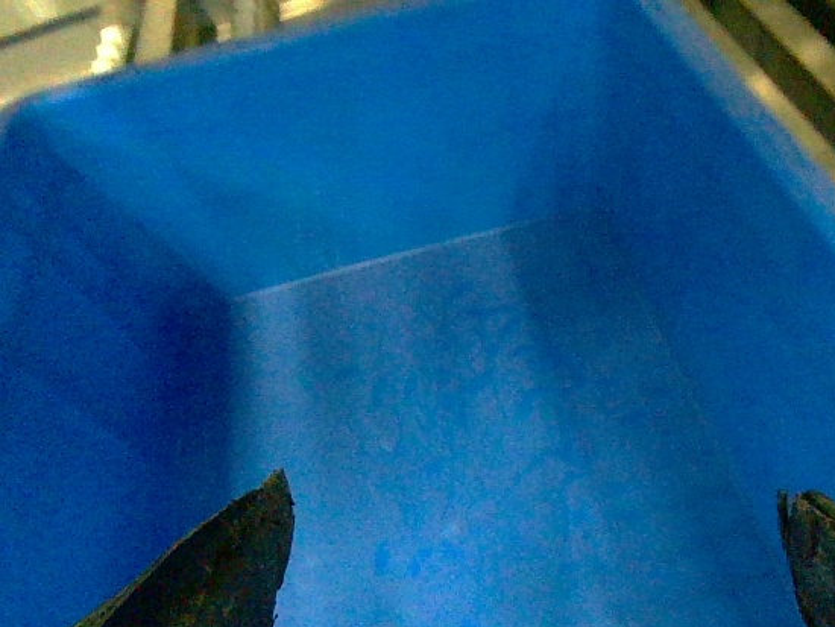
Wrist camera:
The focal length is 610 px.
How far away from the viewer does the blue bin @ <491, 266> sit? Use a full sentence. In camera coordinates, the blue bin @ <491, 266> has a depth of 424 millimeters.
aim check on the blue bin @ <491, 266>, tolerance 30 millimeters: no
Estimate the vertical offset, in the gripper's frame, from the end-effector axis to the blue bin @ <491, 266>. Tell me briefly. You'd move 80 millimeters down.
